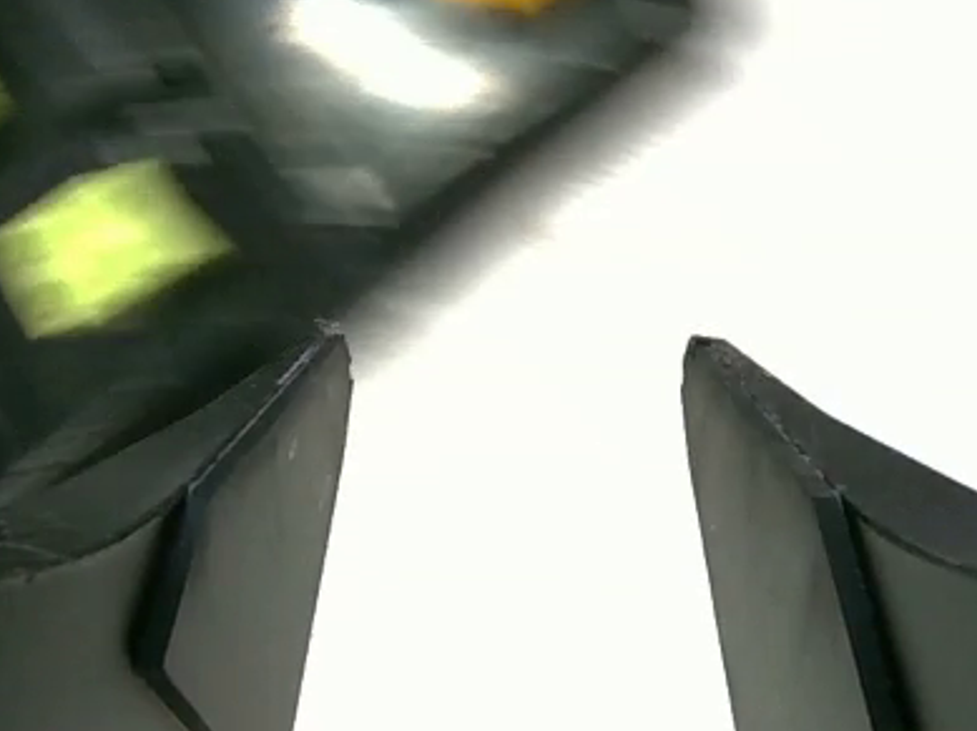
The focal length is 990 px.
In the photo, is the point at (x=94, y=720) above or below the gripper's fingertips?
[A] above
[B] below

B

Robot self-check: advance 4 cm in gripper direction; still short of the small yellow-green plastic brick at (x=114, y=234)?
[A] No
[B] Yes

B

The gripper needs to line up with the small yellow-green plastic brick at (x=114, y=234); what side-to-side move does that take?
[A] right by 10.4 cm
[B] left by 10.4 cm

B

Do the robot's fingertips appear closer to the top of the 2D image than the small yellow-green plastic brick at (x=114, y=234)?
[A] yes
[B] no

B

